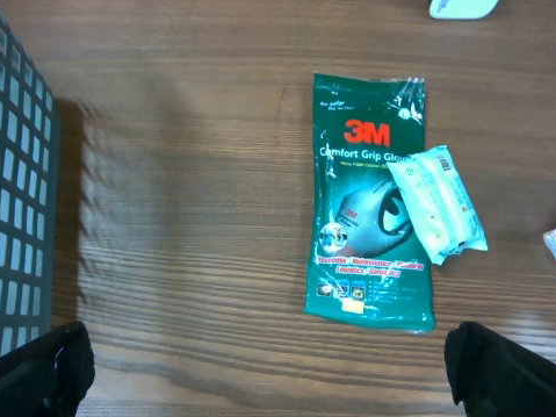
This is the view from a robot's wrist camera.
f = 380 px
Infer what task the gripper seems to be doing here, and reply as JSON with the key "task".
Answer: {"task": "picking up packaged items from a table, possibly to put them in a basket"}
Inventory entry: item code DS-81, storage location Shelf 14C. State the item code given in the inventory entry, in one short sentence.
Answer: The item code is DS-81.
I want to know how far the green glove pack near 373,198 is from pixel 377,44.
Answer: 23 centimeters.
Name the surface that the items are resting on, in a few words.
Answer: A brown wood-grain tabletop
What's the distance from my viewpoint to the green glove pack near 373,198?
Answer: 42 centimeters.
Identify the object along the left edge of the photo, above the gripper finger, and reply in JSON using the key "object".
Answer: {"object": "grey plastic basket with rectangular holes"}
